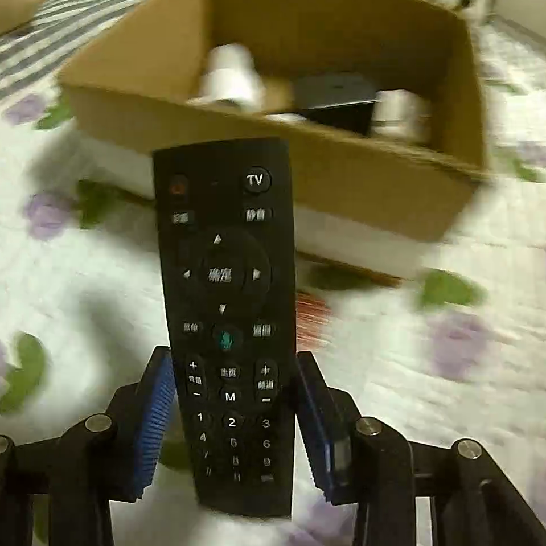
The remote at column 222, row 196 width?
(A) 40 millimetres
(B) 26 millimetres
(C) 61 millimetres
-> (A)
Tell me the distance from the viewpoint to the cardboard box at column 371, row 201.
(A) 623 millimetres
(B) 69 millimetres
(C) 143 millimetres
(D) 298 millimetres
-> (C)
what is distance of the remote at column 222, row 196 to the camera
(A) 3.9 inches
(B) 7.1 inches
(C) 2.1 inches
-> (A)
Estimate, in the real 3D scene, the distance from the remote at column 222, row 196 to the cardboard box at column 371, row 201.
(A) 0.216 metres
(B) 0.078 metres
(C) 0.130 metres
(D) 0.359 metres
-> (B)
